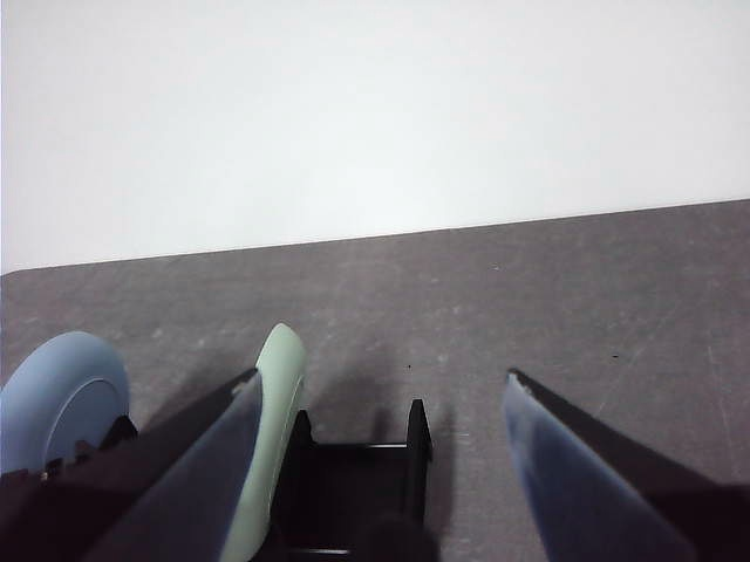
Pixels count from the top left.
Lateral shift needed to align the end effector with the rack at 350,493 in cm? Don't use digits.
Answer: Three centimetres left.
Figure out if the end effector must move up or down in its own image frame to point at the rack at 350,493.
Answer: Down.
